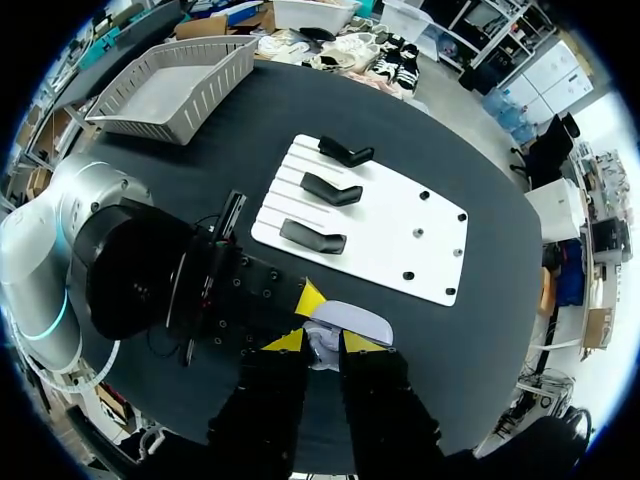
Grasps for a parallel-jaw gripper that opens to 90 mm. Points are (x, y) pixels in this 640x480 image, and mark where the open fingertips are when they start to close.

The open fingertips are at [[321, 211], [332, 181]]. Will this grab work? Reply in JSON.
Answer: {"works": true}

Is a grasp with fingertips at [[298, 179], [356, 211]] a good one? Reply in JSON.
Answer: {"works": true}

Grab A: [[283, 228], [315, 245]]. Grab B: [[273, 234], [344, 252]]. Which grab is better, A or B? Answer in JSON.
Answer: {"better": "B", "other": "finger_hits_object"}

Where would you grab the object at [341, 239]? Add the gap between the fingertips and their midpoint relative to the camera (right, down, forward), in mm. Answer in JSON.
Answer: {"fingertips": [[304, 258], [316, 223]], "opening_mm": 43, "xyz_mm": [-16, -12, 238]}

